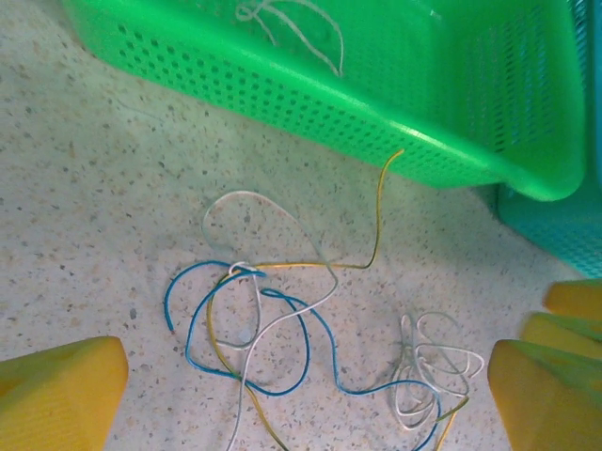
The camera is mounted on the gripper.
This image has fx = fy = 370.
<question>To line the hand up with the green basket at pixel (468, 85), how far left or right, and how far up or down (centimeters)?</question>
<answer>right: 15.3 cm, up: 3.5 cm</answer>
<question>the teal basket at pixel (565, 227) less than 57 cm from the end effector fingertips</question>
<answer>yes</answer>
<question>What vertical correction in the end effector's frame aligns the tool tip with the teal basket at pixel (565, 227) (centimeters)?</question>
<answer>down: 6.6 cm</answer>
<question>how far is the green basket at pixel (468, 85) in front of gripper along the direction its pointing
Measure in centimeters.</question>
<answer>30.3 cm</answer>
